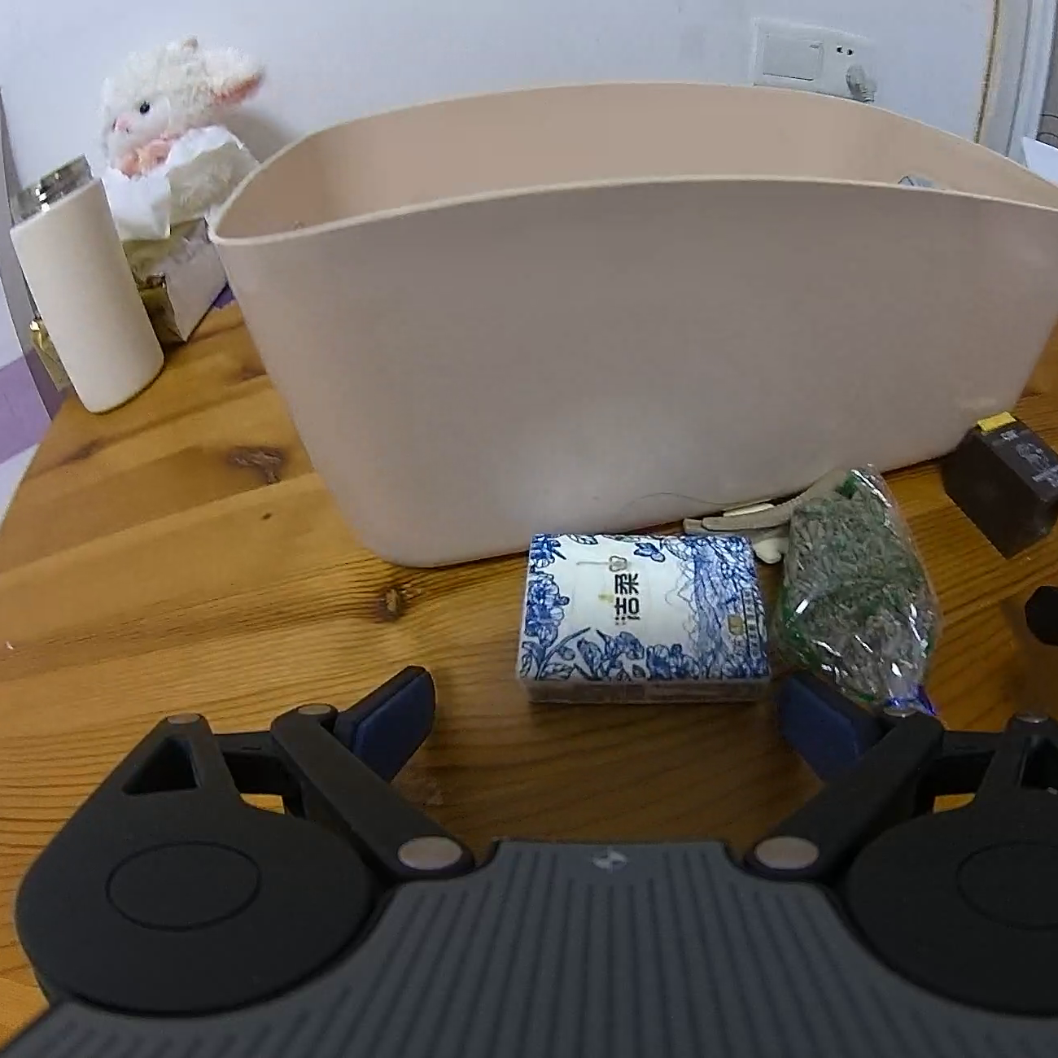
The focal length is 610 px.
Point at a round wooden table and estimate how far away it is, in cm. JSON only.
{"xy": [162, 587], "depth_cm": 18.9}
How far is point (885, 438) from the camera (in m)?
0.192
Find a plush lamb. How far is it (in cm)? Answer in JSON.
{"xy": [174, 139], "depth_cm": 30.5}
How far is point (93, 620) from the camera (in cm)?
17.7
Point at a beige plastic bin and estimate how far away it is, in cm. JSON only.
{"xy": [650, 326], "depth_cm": 13.3}
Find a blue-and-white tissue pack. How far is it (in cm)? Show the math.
Location: (644, 615)
Edges: (519, 620), (766, 617)
Size in pixels = √((766 - 519)² + (620 - 617)²) = 247 px
Actual size ≈ 6.5 cm
Distance = focal length × actual size / size in pixels = 610 × 6.5 / 247 = 16.1 cm
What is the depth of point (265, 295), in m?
0.108
